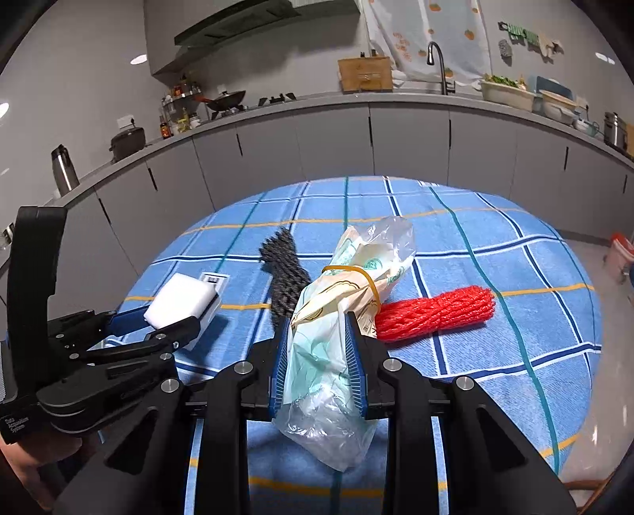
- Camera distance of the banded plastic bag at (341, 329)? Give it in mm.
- 114 mm.
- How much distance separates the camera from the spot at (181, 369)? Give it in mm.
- 180 mm.
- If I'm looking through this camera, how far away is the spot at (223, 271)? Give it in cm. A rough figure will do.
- 29 cm.
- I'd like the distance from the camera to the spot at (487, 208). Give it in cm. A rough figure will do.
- 29 cm.
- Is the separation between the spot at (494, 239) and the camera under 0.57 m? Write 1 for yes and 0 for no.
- 1
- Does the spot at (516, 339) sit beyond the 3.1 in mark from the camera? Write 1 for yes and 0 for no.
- 1
